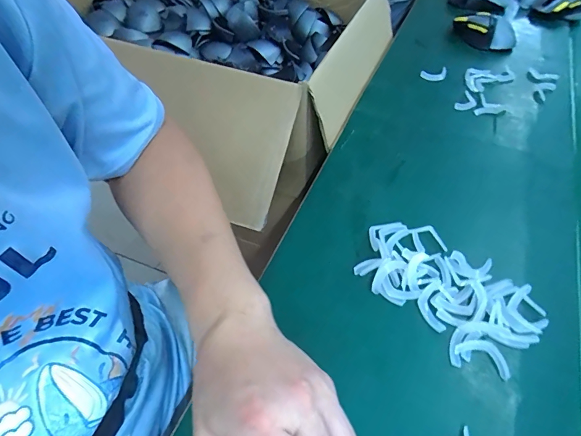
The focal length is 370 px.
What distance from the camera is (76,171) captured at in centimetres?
27.4

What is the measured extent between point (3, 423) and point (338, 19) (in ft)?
2.30

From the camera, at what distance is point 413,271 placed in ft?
1.18

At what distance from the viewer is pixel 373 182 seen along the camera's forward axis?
44.3 centimetres

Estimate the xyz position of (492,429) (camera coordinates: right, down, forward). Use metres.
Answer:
(0.163, 0.171, 0.288)

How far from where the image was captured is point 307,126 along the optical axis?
1.599 ft

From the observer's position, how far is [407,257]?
1.197 feet

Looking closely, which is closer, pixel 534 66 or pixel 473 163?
pixel 473 163

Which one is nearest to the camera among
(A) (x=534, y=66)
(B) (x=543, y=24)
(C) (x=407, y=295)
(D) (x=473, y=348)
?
(D) (x=473, y=348)

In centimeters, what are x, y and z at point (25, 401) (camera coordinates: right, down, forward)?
(-17.1, 11.9, 25.8)

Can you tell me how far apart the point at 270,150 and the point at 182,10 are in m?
0.42

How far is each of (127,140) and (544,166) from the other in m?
0.46

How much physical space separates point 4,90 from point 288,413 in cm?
23.4

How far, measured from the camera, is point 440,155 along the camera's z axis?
0.47m

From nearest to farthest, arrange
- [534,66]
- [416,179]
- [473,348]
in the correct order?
1. [473,348]
2. [416,179]
3. [534,66]

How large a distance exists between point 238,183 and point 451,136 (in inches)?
11.51

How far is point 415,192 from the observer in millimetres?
435

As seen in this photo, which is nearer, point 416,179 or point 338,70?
point 416,179

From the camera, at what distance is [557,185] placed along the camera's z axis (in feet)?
1.38

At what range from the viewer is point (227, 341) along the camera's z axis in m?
0.25

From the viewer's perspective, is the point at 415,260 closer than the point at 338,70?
Yes

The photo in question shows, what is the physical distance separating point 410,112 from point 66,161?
0.44 meters

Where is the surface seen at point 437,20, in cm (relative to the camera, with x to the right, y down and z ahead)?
(30.3, -40.4, 74.0)
